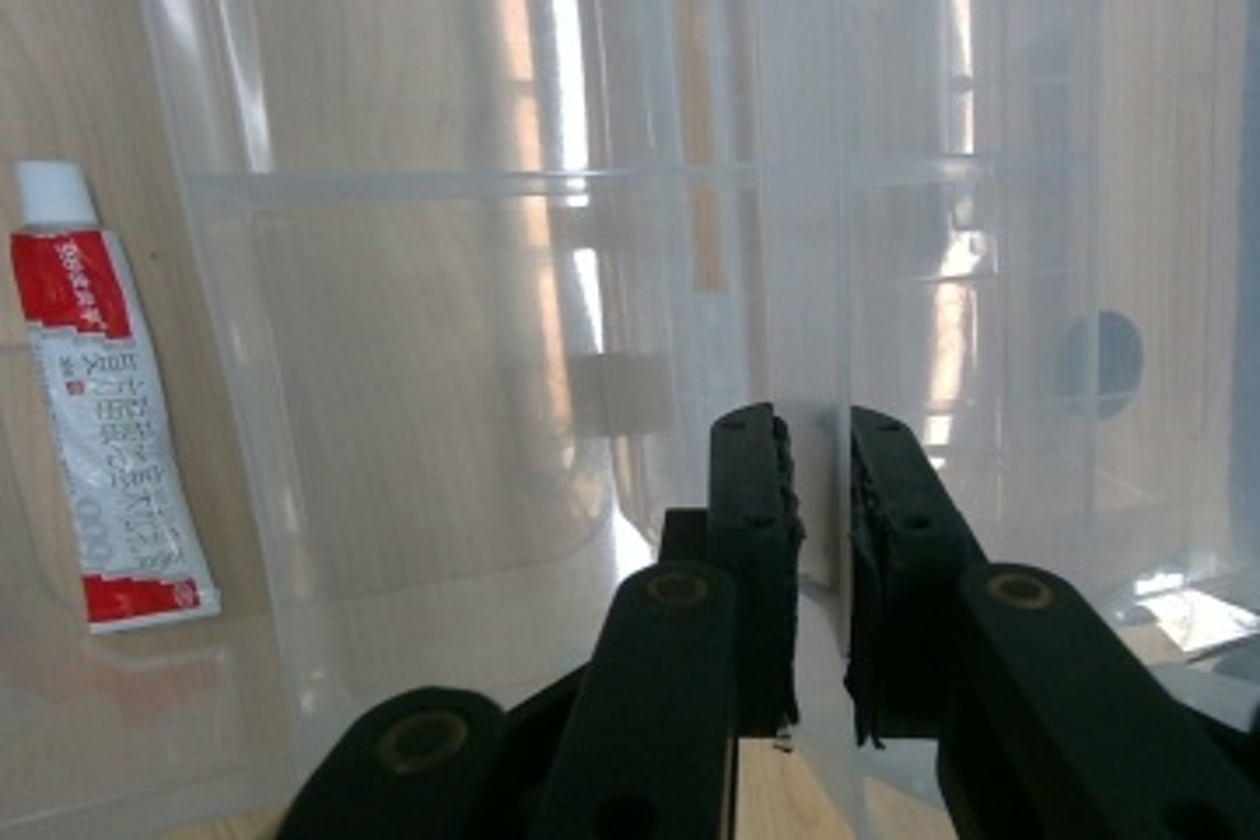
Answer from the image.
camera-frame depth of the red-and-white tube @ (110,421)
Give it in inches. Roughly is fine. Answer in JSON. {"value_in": 7}
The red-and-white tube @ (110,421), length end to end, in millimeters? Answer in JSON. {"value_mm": 119}
